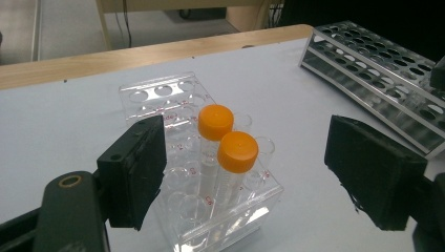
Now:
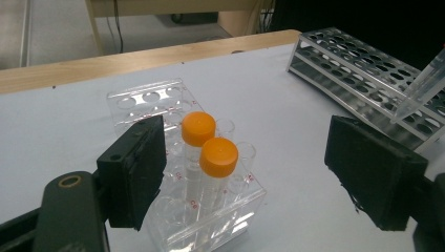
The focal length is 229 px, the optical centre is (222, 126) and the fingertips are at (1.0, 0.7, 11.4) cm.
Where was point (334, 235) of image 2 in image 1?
[350, 235]
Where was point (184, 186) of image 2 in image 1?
[197, 182]
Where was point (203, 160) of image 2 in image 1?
[221, 154]
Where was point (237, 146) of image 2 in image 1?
[257, 140]
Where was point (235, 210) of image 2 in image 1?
[251, 207]
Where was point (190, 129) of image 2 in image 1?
[207, 122]
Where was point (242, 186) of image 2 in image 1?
[259, 182]
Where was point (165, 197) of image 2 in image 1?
[177, 193]
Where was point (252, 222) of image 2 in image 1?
[266, 219]
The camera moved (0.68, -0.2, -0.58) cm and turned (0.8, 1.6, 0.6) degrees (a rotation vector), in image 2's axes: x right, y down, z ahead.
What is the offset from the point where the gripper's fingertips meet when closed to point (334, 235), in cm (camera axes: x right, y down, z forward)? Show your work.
In image 1: (350, 235)
Lens distortion: small
With the camera's turn undone = (350, 235) rotated by (-0.8, -1.6, -0.6) degrees = (344, 236)
Parallax in x = 344 − 334 = 10 px
Pixels from centre = 344 − 222 = 122 px
Depth = (focal length × move right − pixels from centre × move ahead) ÷ parallax = (229 × 0.68 − 122 × (-0.58)) ÷ 10 = (155.72 − (-70.76)) ÷ 10 = 226.48 ÷ 10 = 22.6 cm
Right of the camera ≈ 11.2 cm
Down from the camera ≈ 11.0 cm
Offset = (right, down, depth) − fingertips = (11.2, 11.0, 22.6) − (1.0, 0.7, 11.4) = (10.2, 10.3, 11.2) cm
Between the fingers? no
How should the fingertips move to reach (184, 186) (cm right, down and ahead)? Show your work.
In image 1: (197, 182)
Lens distortion: small
With the camera's turn undone = (197, 182) rotated by (-0.8, -1.6, -0.6) degrees = (191, 186)
Parallax in x = 191 − 184 = 7 px, too small to triangulate
Estimated depth ≈ 16.5 cm
Right of the camera = (x − centre x) × depth ÷ focal length = (184 − 222) × 16.5 ÷ 229 = -2.7 cm
Down from the camera = (y − centre y) × depth ÷ focal length = (186 − 126) × 16.5 ÷ 229 = 4.3 cm
Offset = (right, down, depth) − fingertips = (-2.7, 4.3, 16.5) − (1.0, 0.7, 11.4) = (-3.7, 3.6, 5.1) cm
Between the fingers? no
